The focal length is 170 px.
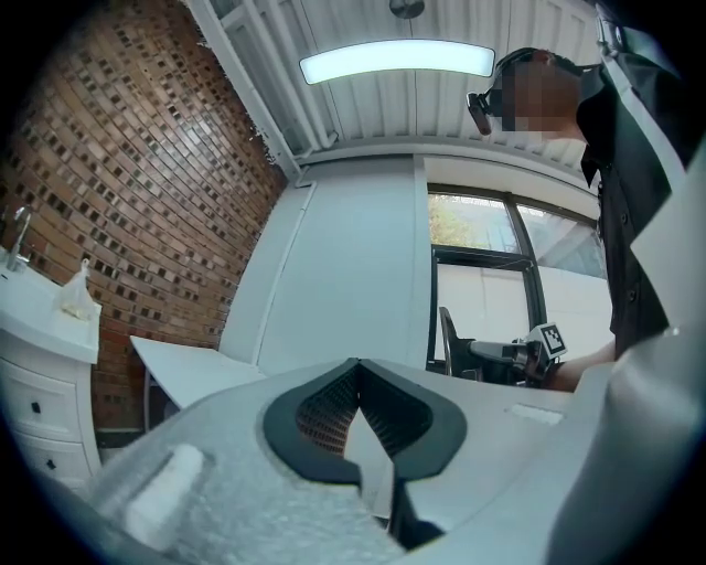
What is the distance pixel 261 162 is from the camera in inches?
46.64

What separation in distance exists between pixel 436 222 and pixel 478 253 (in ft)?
1.532

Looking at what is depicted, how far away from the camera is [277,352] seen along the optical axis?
0.894 meters

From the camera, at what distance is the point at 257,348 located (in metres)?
0.906

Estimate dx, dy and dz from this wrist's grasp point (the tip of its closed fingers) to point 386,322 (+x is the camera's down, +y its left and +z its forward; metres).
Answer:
(0.184, -0.158, 0.733)

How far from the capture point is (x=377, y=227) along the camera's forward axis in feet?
3.613

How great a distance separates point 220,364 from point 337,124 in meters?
2.183

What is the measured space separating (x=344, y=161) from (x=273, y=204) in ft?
2.842

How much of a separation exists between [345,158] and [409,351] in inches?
73.69

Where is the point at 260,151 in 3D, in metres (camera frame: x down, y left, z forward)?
(-1.107, 0.825, 1.140)

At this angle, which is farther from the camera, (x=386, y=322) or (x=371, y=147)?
(x=371, y=147)

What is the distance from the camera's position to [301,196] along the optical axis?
142.5 centimetres

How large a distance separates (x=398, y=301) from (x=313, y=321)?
1.617ft

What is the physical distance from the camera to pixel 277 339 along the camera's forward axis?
929mm

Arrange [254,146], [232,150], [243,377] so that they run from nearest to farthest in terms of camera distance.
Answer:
[243,377] < [232,150] < [254,146]

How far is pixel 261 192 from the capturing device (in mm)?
1266

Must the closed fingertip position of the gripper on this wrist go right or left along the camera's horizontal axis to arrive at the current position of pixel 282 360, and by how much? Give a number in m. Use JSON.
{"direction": "left", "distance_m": 0.427}

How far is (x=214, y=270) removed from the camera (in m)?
0.955

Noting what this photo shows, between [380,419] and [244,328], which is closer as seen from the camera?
[380,419]

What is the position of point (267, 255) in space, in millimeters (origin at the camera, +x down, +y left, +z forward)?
(-173, 688, 1218)

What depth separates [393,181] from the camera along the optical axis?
127.1 centimetres

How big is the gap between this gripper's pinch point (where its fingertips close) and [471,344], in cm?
24.6

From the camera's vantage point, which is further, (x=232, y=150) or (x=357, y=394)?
(x=232, y=150)

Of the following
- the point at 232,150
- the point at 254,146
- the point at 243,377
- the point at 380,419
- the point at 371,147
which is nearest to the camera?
the point at 380,419

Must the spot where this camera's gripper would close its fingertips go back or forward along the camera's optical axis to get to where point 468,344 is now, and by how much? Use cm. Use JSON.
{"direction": "forward", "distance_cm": 13.9}

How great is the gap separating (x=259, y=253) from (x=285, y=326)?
678 mm

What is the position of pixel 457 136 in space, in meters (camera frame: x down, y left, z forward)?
(-1.373, -0.994, 1.168)
